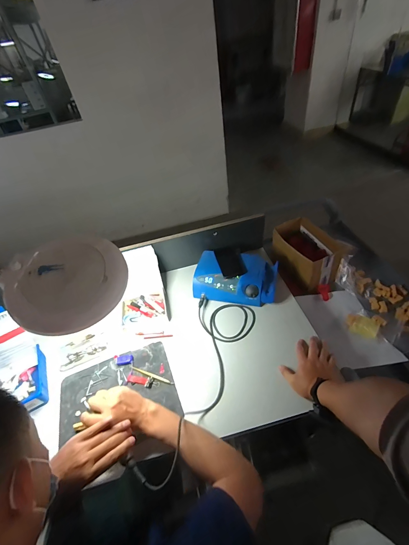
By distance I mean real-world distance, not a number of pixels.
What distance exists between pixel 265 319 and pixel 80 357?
0.569 meters

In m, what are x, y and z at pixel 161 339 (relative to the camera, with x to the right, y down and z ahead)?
(-0.131, 0.202, 0.794)

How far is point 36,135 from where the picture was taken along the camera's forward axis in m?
1.883

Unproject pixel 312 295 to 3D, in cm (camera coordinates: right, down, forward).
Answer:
(38.9, 8.2, 94.5)

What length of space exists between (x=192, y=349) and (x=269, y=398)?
243 millimetres

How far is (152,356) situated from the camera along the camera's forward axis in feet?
2.479

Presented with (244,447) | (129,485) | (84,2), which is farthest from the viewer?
(84,2)

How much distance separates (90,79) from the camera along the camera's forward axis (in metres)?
1.807

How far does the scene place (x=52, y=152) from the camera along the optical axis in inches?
77.50

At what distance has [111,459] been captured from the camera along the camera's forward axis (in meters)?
0.480

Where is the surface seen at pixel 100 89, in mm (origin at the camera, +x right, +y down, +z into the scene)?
(-738, -1294, 1849)

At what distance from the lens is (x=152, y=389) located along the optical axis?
684mm

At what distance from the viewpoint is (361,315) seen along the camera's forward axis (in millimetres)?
882

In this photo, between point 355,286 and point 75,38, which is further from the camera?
point 75,38

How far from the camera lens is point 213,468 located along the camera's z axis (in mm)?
490

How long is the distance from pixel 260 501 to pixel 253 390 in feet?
0.736

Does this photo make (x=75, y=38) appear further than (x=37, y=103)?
No

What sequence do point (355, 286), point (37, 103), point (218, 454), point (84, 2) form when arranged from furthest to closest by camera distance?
1. point (37, 103)
2. point (84, 2)
3. point (355, 286)
4. point (218, 454)

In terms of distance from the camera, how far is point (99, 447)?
19.24 inches

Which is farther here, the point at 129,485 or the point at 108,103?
the point at 108,103

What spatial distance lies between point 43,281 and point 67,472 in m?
0.343

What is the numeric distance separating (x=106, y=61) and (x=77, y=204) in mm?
1031

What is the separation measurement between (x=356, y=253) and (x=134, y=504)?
113.8 centimetres
